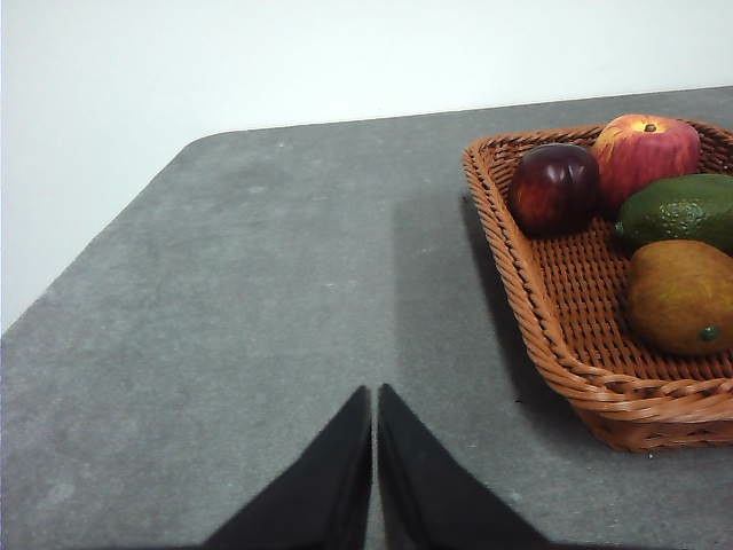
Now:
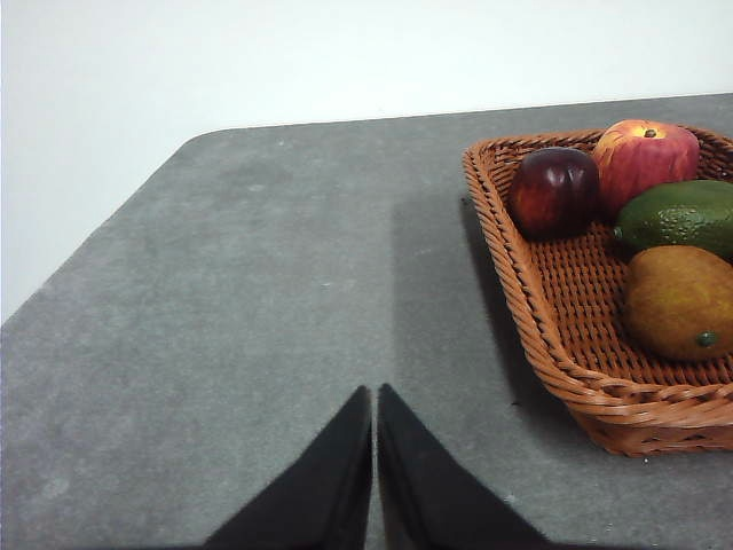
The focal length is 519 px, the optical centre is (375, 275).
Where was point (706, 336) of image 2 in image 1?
[708, 330]
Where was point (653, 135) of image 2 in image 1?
[653, 130]
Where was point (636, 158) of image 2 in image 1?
[636, 153]
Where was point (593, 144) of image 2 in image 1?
[593, 140]
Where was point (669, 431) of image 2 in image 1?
[673, 426]
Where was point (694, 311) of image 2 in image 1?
[697, 305]
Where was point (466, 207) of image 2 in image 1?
[467, 206]
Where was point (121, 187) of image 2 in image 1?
[123, 191]
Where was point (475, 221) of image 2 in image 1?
[476, 219]
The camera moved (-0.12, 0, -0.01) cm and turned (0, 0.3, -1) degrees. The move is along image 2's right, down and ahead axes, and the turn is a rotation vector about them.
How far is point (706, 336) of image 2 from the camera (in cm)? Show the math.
Match in image 1: (708, 330)
Lens distortion: small
Without the rotation = (708, 330) rotated by (0, -0.3, 1) degrees = (703, 336)
Shift in x = 703 - 706 = -3 px, too small to triangulate
Estimated depth ≈ 24.7 cm
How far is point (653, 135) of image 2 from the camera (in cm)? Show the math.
Match in image 1: (653, 130)
Lens distortion: small
Without the rotation = (653, 130) rotated by (0, -0.3, 1) degrees = (652, 135)
Shift in x = 652 - 653 = -1 px, too small to triangulate
Estimated depth ≈ 35.4 cm
